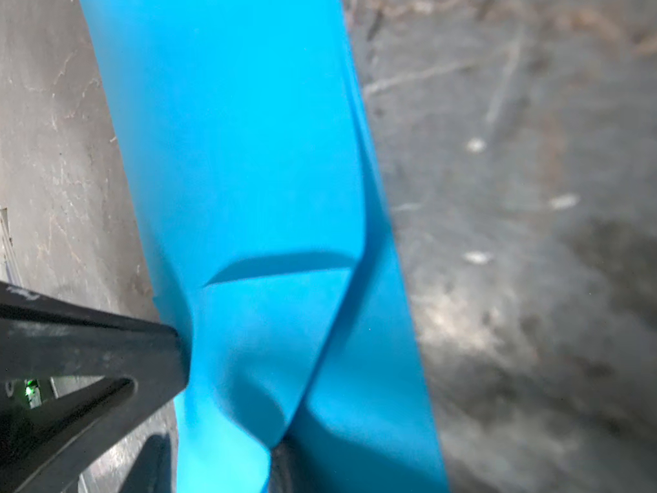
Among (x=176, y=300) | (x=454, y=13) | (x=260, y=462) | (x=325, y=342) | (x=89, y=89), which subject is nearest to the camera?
(x=454, y=13)

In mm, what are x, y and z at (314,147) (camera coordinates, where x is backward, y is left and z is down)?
(-76, 3, -16)

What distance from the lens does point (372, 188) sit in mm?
70

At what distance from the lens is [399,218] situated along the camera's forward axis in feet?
0.225

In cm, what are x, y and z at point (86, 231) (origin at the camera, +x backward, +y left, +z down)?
(-20.0, 12.3, -0.6)

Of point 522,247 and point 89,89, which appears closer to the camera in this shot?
point 522,247

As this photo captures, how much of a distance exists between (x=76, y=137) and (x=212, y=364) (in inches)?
5.55

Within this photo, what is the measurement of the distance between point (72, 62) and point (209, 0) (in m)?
0.130

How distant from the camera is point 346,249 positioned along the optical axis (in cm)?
7.5

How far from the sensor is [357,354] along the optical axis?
78 millimetres

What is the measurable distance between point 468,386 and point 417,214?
0.023 m

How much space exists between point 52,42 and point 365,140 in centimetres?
21.4

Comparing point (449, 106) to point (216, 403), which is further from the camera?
point (216, 403)

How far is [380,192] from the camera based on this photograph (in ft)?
0.229

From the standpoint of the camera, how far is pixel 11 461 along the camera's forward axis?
0.358 ft

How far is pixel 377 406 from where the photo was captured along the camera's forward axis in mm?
77

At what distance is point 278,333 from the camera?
91 mm

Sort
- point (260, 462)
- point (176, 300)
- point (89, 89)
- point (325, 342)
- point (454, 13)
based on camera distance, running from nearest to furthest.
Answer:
point (454, 13)
point (325, 342)
point (260, 462)
point (176, 300)
point (89, 89)

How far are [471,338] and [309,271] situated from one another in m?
0.029

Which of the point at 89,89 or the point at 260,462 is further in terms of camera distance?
the point at 89,89

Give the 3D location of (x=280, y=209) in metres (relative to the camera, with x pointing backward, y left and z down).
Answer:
(-0.084, 0.010, -0.007)

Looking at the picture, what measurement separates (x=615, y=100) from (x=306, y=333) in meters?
0.056

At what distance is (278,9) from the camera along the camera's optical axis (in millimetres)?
73
